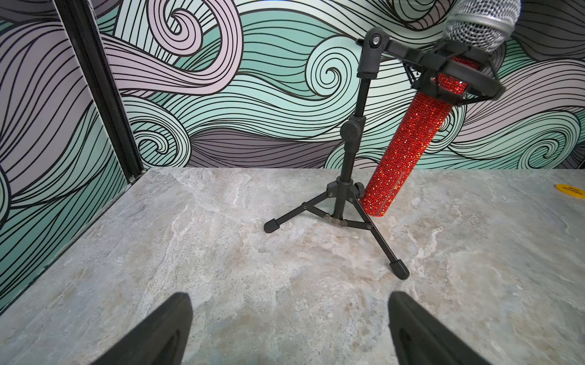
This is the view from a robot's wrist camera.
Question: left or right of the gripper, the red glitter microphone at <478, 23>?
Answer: right

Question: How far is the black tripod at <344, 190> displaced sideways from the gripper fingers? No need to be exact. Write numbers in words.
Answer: seven centimetres right

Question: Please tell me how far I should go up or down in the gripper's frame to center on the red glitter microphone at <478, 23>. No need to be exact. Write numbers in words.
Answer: twelve centimetres up

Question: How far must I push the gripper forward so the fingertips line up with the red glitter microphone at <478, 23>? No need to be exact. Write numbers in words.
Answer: fourteen centimetres

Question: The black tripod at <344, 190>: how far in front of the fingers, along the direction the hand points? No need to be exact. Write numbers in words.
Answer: eighteen centimetres

